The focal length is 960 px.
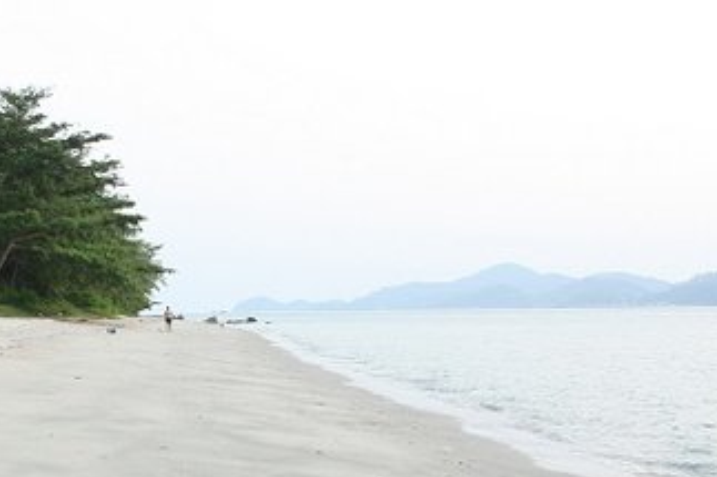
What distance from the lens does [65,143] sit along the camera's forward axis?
35.3m

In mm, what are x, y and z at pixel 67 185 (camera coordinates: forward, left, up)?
(35420, 11000, 2045)

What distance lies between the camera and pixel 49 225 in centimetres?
3352

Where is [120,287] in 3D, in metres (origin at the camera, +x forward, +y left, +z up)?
(40.41, 10.25, -2.08)

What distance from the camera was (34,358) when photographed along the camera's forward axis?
50.2 feet

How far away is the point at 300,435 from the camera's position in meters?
9.25

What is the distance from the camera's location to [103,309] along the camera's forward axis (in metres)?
42.3

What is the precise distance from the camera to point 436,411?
48.9ft

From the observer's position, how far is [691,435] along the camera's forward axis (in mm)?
13869

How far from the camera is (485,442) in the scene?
11.1 m

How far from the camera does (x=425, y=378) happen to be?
955 inches
